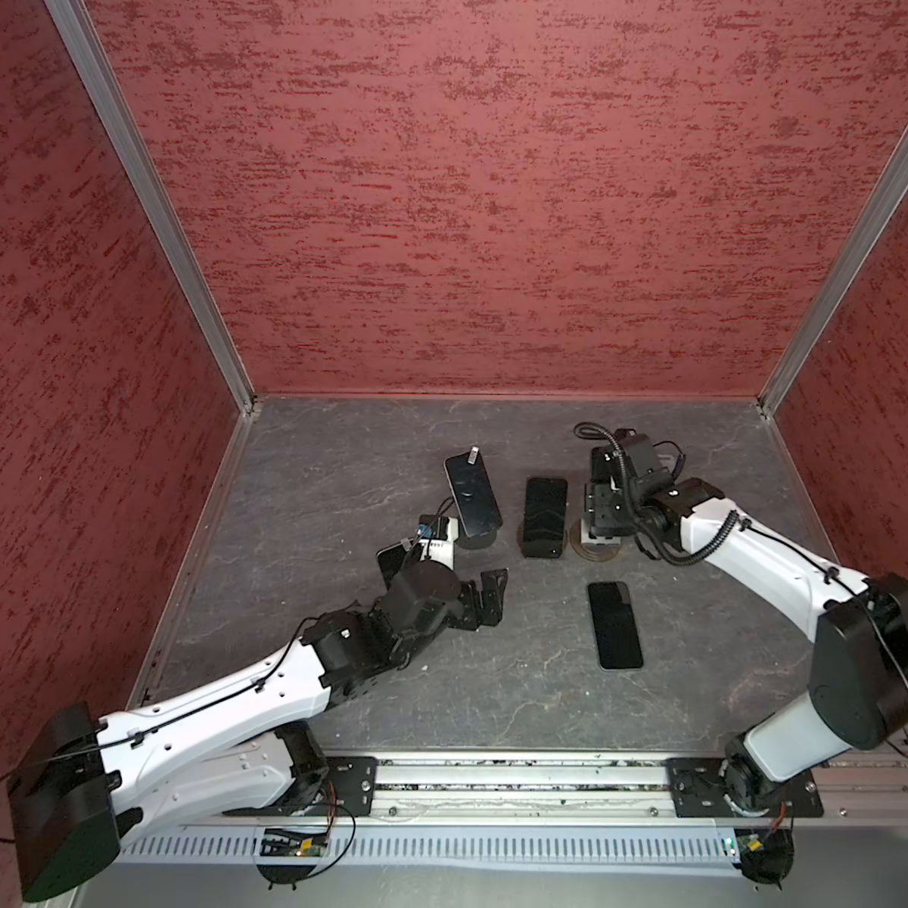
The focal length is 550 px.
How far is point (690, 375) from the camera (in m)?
1.215
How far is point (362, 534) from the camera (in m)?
1.014
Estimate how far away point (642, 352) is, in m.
1.169
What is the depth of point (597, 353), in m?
1.169
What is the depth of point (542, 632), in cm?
89.8
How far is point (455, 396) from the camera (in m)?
1.271
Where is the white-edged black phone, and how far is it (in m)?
(617, 636), 0.886 m
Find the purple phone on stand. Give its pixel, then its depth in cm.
(471, 486), 96.2 cm
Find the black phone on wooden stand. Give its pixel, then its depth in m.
(545, 500), 0.921 m
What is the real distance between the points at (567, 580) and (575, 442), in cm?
32.3
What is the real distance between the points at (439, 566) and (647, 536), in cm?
24.9
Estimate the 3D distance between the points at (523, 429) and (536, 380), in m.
0.125
